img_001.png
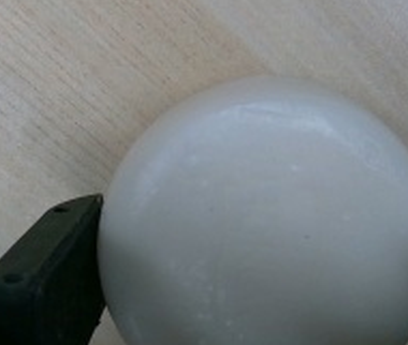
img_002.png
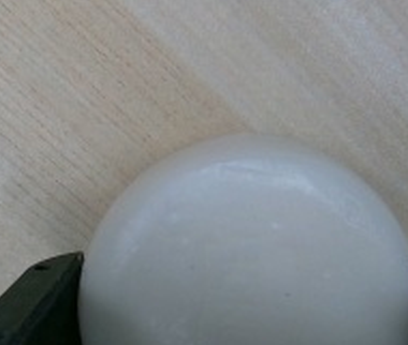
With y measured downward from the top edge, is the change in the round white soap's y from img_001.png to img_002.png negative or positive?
Positive
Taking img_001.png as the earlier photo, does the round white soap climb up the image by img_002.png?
No
